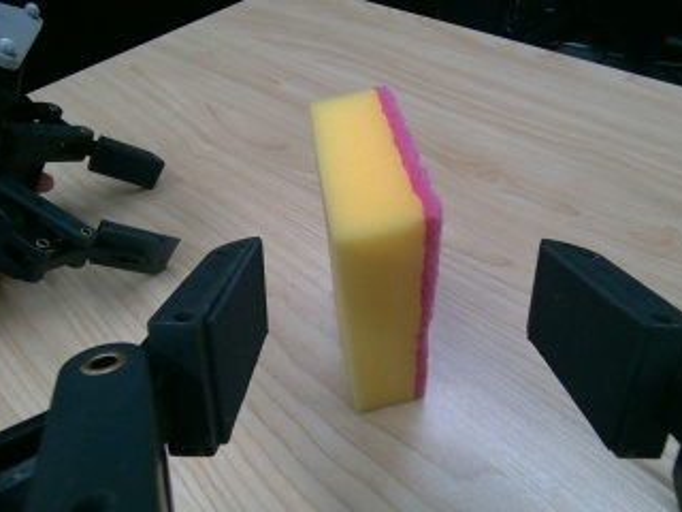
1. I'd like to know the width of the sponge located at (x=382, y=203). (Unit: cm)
3 centimetres
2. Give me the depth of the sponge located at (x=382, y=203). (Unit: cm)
12 centimetres
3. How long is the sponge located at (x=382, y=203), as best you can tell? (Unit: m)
0.12 metres
